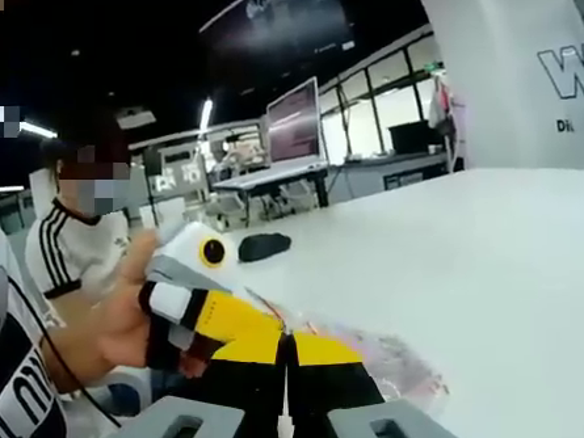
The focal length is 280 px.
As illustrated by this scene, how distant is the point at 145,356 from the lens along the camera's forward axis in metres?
0.195

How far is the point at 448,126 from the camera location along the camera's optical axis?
226.4 centimetres

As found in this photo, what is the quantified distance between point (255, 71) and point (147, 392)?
2.959 feet

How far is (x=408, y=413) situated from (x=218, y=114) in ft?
18.399

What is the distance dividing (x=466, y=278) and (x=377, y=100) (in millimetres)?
4494

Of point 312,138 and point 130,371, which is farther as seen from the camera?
point 312,138

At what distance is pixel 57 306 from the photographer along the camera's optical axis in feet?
1.338

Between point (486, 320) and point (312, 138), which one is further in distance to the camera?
point (312, 138)

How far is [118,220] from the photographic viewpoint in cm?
68.9

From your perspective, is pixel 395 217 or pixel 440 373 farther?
pixel 395 217

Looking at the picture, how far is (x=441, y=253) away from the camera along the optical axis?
1.115ft

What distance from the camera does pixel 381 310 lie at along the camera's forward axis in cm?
25.4

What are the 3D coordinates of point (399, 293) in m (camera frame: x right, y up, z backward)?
(0.116, -0.080, -0.277)

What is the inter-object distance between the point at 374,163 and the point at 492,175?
1.605 meters

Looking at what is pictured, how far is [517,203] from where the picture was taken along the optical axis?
0.441m

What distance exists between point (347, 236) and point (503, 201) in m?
0.371

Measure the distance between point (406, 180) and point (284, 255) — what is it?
84.96 inches

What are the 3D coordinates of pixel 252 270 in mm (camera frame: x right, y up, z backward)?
(-62, -83, -435)

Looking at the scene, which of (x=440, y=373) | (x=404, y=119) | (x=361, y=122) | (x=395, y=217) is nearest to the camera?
(x=440, y=373)

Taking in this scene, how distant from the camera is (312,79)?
2.304 ft

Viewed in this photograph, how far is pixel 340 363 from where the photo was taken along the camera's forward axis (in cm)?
8.6

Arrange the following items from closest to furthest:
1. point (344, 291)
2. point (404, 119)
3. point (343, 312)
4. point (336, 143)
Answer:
point (343, 312), point (344, 291), point (404, 119), point (336, 143)

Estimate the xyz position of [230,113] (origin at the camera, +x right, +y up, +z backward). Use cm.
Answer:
(-119.8, 207.0, -506.7)
